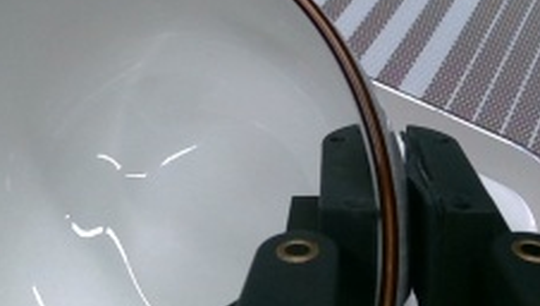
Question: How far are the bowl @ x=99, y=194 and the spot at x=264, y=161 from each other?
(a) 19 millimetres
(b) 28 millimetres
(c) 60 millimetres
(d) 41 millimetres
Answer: (d)

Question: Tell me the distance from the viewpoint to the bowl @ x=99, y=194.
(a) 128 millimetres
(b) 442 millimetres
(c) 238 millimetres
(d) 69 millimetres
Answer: (a)

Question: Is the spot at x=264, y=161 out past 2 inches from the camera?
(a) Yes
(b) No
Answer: (a)

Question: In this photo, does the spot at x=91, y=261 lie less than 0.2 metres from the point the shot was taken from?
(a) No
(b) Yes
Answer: (b)

